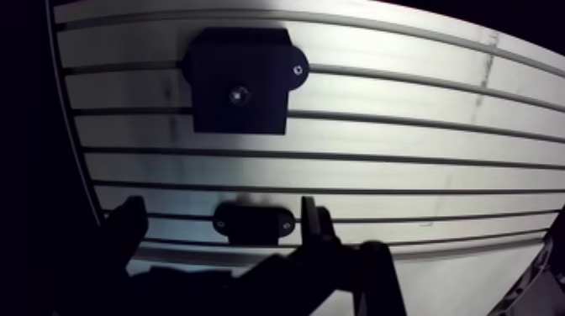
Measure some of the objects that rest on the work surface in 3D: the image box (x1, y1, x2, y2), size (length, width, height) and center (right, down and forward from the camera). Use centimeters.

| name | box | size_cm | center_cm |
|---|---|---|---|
| small black mounting bracket | [181, 28, 309, 134] | [11.3, 7.6, 7.5] | [-3.3, -7.0, 26.3] |

